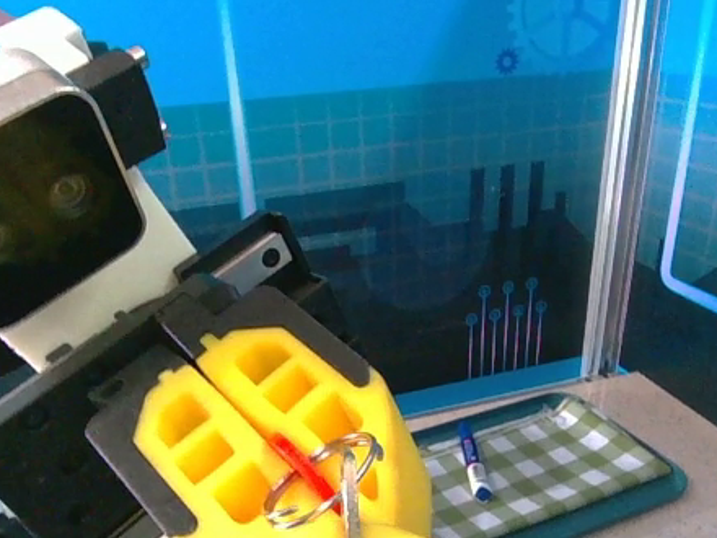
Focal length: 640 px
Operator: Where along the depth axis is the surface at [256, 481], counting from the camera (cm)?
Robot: Approximately 12.0 cm.
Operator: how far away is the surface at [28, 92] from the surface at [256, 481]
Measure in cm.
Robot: Approximately 8.3 cm.
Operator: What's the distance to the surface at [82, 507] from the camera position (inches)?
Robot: Approximately 6.0 in.
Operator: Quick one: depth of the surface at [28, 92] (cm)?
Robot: Approximately 11.6 cm.
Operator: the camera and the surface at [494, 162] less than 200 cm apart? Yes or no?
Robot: Yes.
